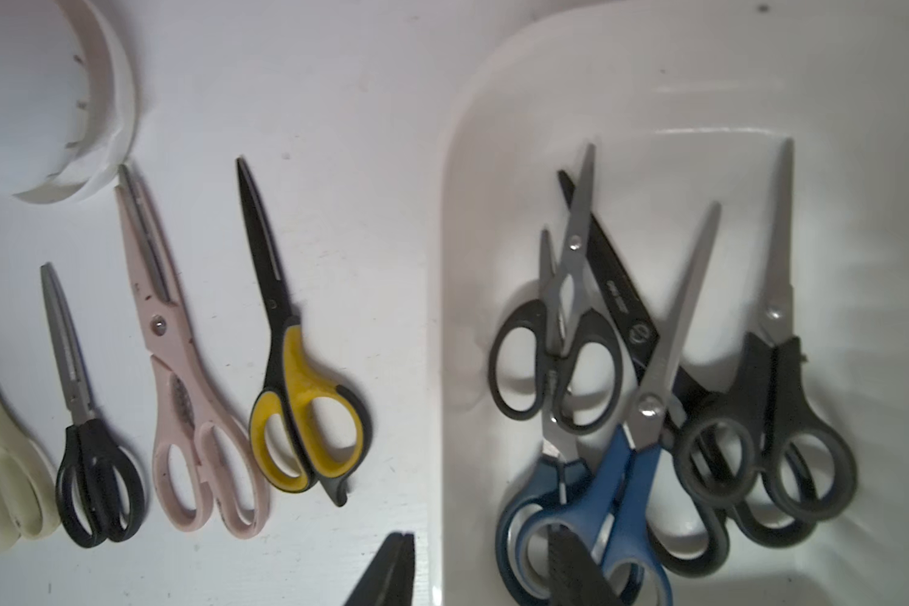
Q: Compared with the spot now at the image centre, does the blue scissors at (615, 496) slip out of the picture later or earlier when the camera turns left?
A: earlier
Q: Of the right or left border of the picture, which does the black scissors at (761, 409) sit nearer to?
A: right
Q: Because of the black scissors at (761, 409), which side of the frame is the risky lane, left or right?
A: right
